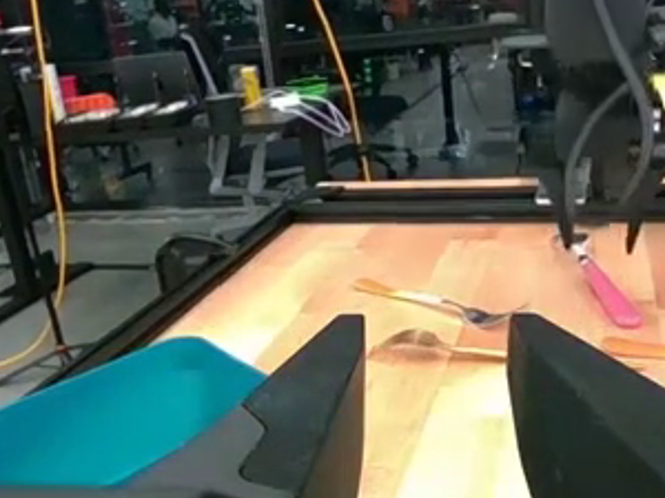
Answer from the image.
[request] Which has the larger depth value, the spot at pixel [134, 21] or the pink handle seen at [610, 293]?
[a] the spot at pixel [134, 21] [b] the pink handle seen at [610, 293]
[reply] a
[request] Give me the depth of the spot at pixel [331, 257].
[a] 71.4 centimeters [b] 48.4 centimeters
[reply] a
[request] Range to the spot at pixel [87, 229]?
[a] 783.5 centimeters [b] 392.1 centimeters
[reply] b
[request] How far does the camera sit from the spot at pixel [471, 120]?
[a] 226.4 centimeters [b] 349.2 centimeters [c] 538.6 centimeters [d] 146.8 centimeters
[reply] b
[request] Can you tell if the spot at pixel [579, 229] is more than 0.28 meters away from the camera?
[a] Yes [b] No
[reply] a
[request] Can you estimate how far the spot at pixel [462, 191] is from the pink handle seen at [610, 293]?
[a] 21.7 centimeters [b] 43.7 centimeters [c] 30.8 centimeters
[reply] c
